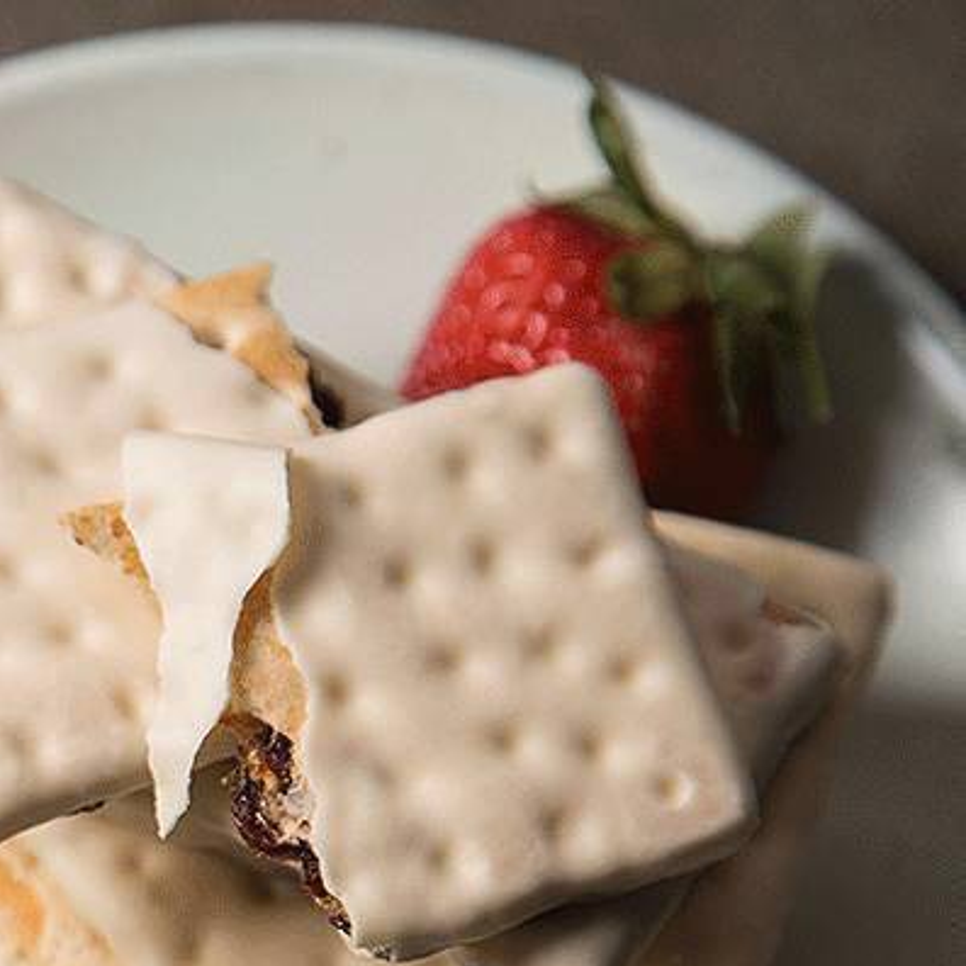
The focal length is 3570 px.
The overall length of the red strawberry at 641,327 works out to 4.3 centimeters.
The overall length of the strawberry leaves at 711,278 works out to 4.5 centimeters.
A string stretched from the broken pastry piece at 740,670 to the red strawberry at 641,327 would measure 6.0 centimeters.
